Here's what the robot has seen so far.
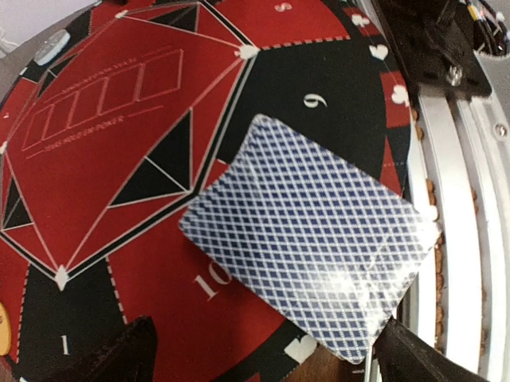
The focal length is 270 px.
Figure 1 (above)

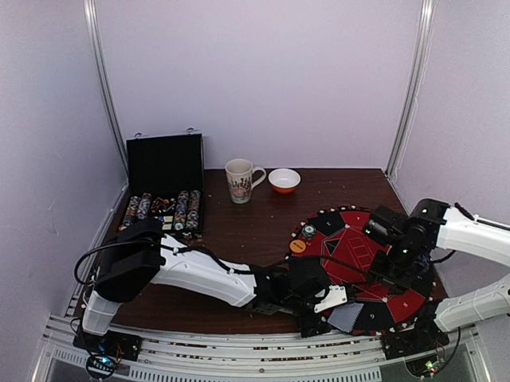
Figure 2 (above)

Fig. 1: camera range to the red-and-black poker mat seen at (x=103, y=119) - 17 cm
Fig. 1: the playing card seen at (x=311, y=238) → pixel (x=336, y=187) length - 2 cm
